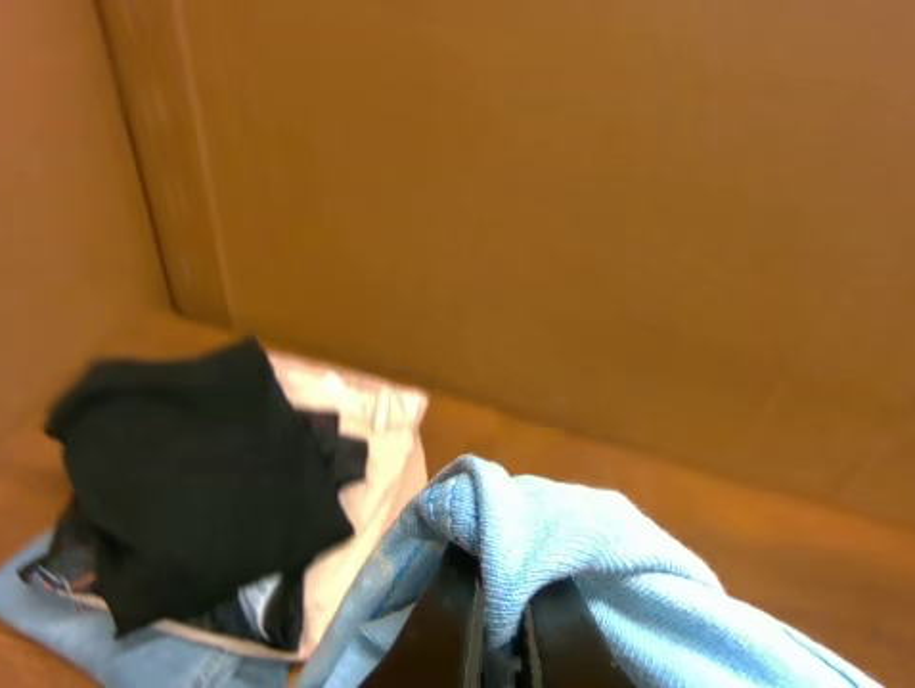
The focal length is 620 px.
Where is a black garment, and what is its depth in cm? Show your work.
Position in the image: (200, 464)
Edge pixels: (166, 362), (234, 590)
Apparent span = sqrt((234 - 166)^2 + (590 - 362)^2) = 238 px
True span ≈ 20.4 cm
Depth = focal length * true span / apparent span = 620 * 20.4 / 238 = 53.1 cm
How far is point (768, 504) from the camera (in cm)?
77.5
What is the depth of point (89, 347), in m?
0.744
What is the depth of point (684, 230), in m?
0.592
